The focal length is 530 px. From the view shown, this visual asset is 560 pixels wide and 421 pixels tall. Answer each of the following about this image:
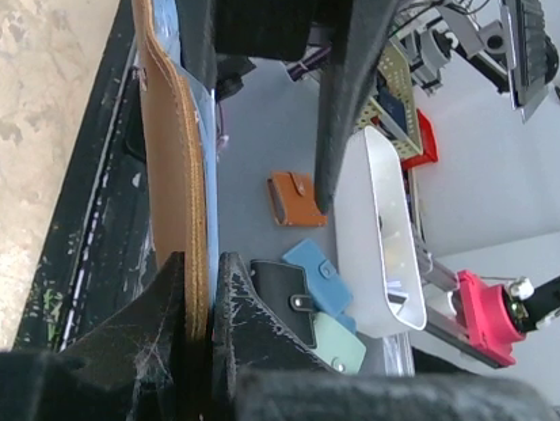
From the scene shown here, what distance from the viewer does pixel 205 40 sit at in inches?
6.58

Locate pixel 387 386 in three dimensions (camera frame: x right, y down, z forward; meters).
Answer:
(0.006, 0.011, 0.034)

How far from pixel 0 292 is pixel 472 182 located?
2.97 metres

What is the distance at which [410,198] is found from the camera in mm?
3279

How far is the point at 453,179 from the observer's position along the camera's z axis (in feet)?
10.40

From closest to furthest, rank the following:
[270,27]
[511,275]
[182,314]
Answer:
[182,314] → [270,27] → [511,275]

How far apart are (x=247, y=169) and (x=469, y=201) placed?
2.55 meters

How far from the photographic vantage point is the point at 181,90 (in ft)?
0.37

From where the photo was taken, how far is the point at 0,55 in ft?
1.61

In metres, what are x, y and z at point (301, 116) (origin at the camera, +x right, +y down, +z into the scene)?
(0.036, -0.163, 0.910)

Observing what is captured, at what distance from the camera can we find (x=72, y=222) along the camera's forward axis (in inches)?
19.38

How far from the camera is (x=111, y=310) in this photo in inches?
19.21

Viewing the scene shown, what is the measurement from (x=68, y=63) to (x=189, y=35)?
45.3cm

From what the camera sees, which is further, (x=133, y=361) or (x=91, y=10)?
(x=91, y=10)

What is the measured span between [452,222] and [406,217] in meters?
2.31

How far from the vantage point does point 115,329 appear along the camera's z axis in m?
0.09

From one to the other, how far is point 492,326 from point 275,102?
59.8 centimetres

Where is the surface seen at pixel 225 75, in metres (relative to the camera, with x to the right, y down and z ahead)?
(-0.057, -0.141, 0.542)

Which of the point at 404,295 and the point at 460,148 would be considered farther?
the point at 460,148

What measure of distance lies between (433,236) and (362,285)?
2.46 m

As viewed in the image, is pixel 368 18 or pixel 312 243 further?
pixel 312 243

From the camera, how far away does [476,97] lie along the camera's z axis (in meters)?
3.31

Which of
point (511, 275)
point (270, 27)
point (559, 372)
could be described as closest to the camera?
point (270, 27)
